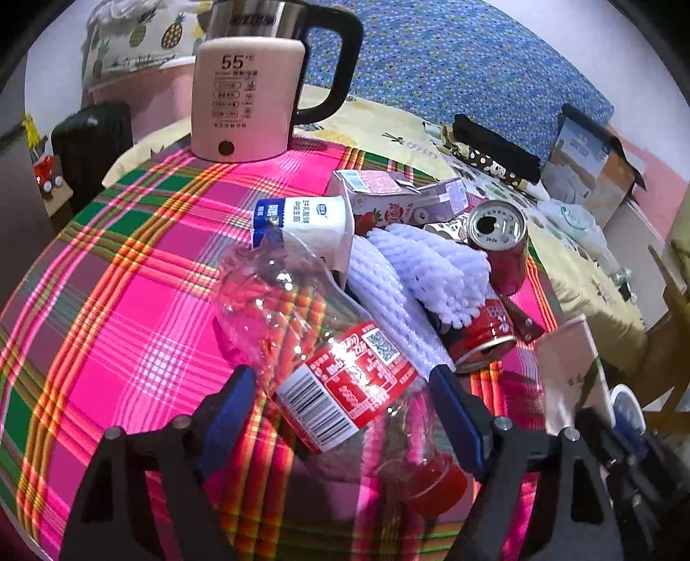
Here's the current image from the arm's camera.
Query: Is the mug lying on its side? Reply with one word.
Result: No
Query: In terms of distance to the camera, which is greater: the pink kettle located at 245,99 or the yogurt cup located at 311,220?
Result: pink kettle
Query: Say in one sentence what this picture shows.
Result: A gripper is reaching toward an empty plastic bottle among other drink containers and packaging on a plaid-covered table.
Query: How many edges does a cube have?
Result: Twelve edges
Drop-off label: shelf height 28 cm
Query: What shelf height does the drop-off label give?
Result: The label gives a shelf height of 28 cm.
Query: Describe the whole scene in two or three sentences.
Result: A table with a bright plaid cover holds a clear plastic bottle, drink cans, small cartons, a white and blue cup, lavender foam netting and a large mug with a black handle. Dark gripper fingers reach in from the bottom of the view. Behind the table are a bed with patterned fabric and some clutter.
